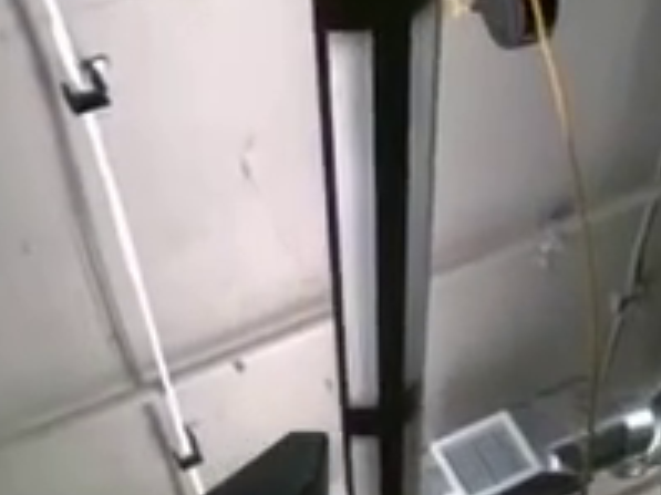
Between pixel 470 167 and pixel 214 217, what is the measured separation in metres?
0.760

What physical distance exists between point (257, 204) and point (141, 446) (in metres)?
0.906

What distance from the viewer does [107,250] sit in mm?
2624

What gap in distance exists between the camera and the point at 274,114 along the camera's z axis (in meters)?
2.561

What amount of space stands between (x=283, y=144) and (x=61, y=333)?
74.2 cm

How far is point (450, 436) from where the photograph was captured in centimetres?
393.5

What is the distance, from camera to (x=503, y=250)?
330.5 centimetres

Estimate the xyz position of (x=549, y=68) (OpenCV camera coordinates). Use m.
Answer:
(0.582, -0.472, 2.853)

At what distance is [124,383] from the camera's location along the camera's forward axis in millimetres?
2972

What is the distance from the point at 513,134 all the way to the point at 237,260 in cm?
83.5

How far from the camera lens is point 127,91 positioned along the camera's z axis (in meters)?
2.364

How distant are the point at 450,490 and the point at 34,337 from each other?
170.7 cm

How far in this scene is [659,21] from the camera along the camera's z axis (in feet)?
9.454

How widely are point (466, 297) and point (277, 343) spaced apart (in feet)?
2.172

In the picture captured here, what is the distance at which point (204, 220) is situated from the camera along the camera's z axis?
2.702 meters

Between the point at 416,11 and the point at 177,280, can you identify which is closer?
the point at 416,11

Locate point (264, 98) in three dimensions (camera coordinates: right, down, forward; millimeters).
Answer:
(-148, -340, 2518)

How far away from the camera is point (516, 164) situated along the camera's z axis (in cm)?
307.9

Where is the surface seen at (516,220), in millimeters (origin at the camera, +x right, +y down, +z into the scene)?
(563, -78, 3238)
